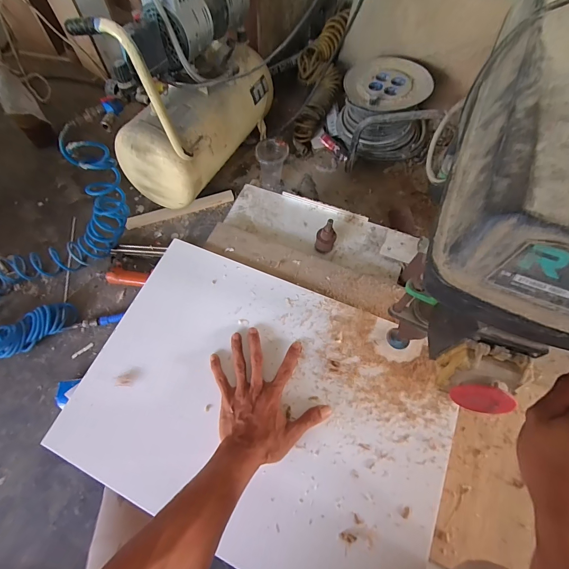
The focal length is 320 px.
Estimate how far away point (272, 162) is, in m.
0.885
